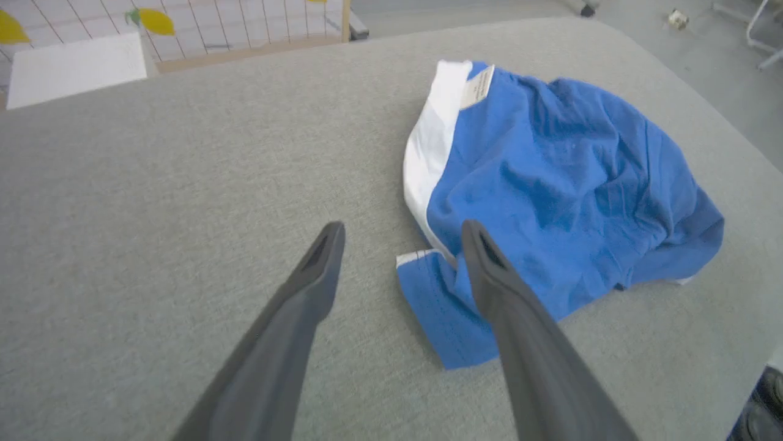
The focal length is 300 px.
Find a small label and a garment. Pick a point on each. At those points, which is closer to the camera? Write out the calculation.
Small label: pixel (477, 86), depth: about 21.3 cm
Garment: pixel (550, 184), depth: about 17.5 cm
Comparison: 17.5 < 21.3
Closer to the camera: garment
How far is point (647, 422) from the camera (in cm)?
17.9
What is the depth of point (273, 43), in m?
0.738
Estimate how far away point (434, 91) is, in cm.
21.0
